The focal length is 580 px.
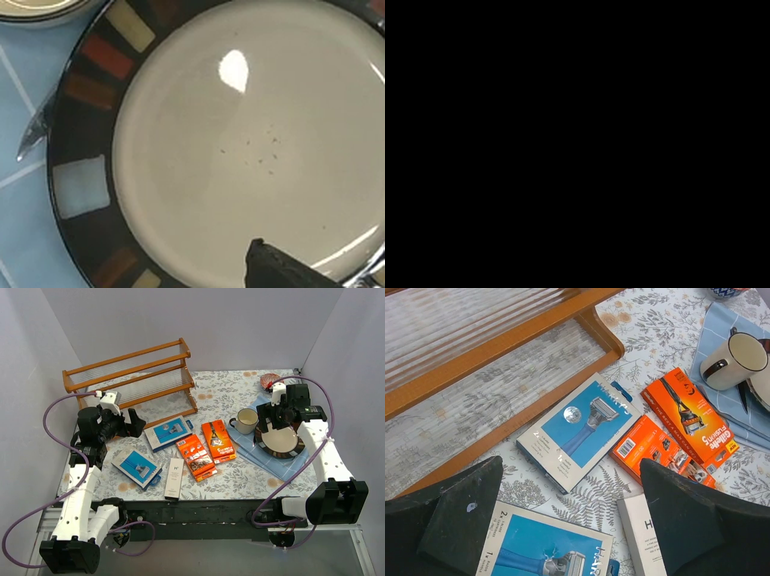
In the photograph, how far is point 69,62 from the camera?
0.268 m

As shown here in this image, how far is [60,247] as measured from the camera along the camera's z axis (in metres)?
0.301

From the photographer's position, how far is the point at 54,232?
0.984 ft

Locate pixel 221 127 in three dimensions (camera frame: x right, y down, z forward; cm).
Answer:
(1.4, -0.8, 30.4)

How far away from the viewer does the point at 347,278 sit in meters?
0.323

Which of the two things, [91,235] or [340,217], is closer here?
[91,235]

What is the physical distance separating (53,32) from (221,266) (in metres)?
0.150

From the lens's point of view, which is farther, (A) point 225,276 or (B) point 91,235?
(A) point 225,276

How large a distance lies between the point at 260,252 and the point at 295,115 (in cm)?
17.6

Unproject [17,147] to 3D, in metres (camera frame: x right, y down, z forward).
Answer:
(-0.091, 0.002, 0.291)

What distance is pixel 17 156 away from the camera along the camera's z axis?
29.1cm

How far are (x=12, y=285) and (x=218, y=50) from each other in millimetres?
164

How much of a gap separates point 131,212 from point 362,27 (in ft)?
0.480

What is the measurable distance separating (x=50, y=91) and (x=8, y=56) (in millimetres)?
28

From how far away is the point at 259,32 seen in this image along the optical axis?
0.300m

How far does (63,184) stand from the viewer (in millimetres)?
277

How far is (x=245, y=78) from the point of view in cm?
30.3

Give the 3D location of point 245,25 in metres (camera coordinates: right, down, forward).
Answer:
(0.025, -0.058, 0.298)

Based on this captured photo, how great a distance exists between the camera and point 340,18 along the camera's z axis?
0.304m

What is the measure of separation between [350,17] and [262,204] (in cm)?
10.3
